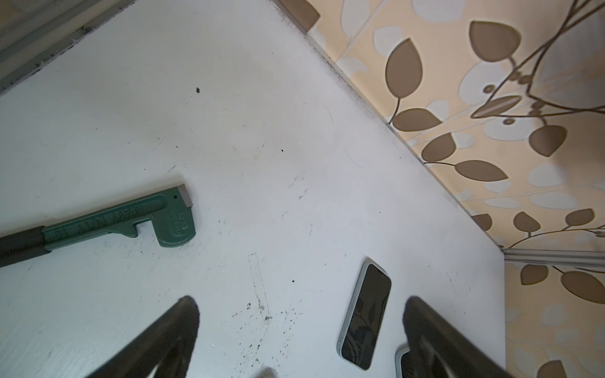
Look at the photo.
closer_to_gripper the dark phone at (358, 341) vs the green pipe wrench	the green pipe wrench
